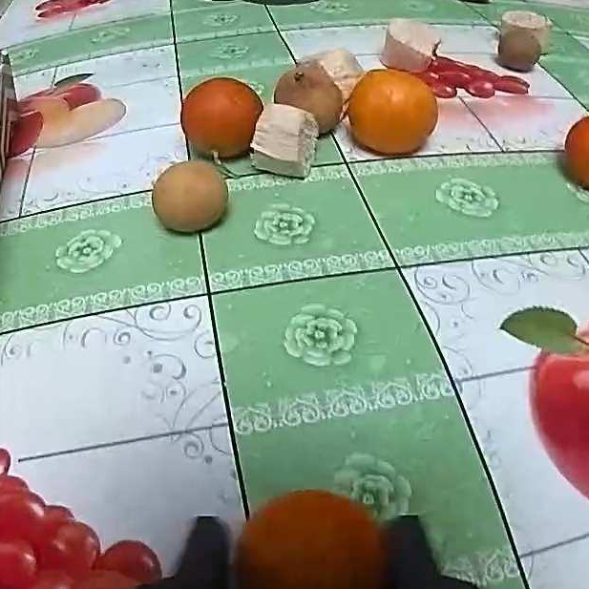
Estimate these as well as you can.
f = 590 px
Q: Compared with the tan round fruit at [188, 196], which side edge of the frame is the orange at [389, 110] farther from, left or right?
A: left
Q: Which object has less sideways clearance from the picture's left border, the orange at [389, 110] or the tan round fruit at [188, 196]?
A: the tan round fruit
